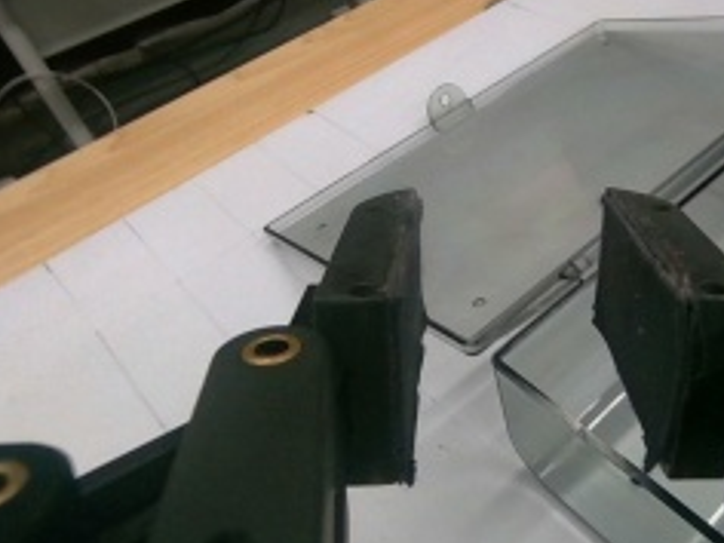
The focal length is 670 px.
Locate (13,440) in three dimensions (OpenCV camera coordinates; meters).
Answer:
(-0.100, 0.050, 0.214)

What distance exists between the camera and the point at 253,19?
6.404 feet

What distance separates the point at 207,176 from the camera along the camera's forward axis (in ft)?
0.94

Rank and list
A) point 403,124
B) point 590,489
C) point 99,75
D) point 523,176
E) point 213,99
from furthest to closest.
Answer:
point 99,75
point 213,99
point 403,124
point 523,176
point 590,489

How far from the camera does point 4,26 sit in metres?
1.38

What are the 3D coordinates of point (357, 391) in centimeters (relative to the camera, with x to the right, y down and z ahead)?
(0.0, 1.4, 7.9)

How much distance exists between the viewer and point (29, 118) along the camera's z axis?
1.58 metres

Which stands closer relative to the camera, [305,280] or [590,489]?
[590,489]

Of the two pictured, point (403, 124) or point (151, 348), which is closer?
point (151, 348)

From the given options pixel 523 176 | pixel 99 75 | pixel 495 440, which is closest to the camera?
pixel 495 440

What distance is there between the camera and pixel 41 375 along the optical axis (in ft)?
0.76

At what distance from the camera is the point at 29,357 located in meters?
0.24

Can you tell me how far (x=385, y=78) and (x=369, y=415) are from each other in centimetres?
25.4

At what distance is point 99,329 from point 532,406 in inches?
6.33

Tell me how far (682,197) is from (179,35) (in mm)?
1967

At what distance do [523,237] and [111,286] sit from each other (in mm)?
145

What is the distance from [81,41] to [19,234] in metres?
1.33

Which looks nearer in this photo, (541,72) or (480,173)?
(480,173)

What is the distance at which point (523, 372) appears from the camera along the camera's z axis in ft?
0.47

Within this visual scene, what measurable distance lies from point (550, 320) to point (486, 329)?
5.7 cm

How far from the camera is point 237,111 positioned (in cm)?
35.3

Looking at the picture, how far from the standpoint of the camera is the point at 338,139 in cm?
28.4

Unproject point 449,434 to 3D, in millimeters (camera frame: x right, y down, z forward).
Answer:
(24, 44, 179)
